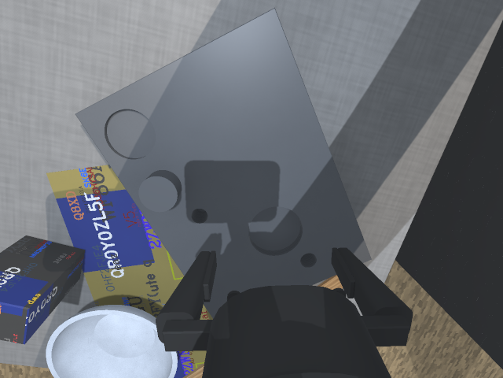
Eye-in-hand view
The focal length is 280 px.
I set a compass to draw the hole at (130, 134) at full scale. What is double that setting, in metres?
0.03
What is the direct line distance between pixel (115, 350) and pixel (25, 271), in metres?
0.13
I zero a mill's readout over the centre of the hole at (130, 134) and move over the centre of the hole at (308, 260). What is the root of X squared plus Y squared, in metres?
0.17
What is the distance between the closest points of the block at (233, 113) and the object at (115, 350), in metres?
0.04
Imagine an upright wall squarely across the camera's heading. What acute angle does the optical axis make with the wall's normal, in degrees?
71
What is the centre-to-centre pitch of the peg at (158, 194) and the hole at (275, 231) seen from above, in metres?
0.09
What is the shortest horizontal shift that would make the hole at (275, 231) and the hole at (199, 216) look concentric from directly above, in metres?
0.06
